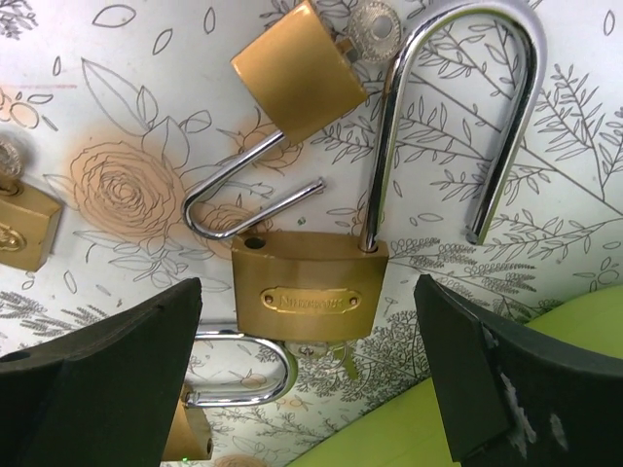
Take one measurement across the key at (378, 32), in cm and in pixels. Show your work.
True size ≈ 1.5 cm
Edges: (347, 27), (401, 36)
Size in pixels = √((401 - 347)² + (36 - 27)²) = 55 px
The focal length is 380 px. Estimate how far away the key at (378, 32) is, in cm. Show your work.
Depth = focal length · true size / size in pixels = 380 · 1.5 / 55 = 10.4 cm
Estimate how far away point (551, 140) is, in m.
0.12
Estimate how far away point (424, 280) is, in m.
0.14
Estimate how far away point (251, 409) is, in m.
0.22
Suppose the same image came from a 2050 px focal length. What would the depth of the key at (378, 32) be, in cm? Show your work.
Depth = focal length · true size / size in pixels = 2050 · 1.5 / 55 = 55.9 cm
